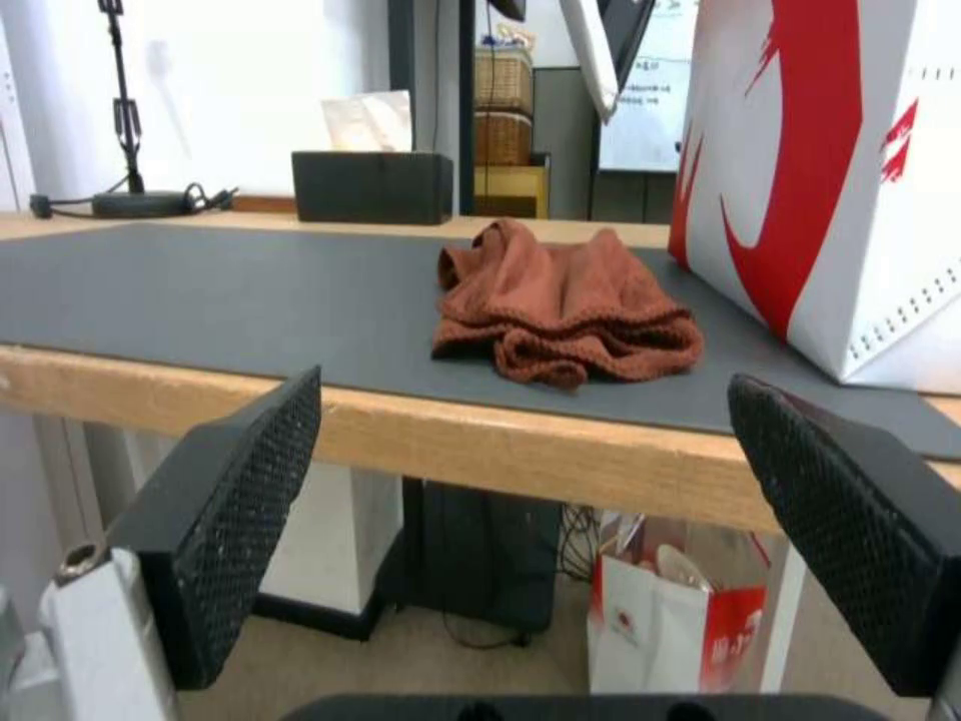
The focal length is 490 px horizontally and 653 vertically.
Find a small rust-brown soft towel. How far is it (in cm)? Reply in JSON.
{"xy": [566, 313], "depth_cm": 22.4}
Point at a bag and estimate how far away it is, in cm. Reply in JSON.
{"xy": [819, 193], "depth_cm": 22.6}
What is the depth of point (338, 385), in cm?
20.5
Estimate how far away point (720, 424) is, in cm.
17.8
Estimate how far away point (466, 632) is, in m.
1.14
